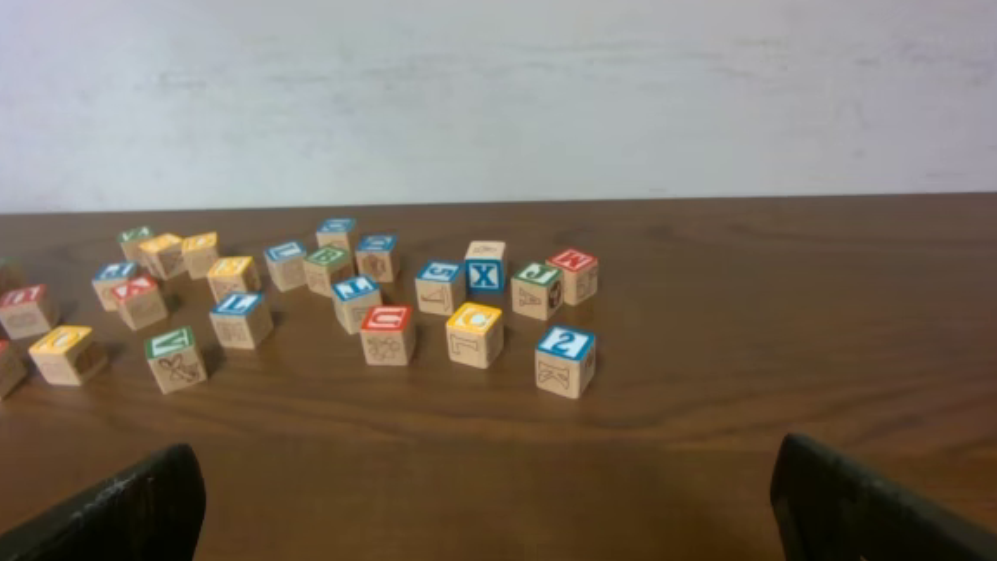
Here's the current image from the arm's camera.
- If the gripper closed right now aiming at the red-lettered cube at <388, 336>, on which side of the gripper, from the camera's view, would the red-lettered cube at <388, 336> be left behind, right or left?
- left
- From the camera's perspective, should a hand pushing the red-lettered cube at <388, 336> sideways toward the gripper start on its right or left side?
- left
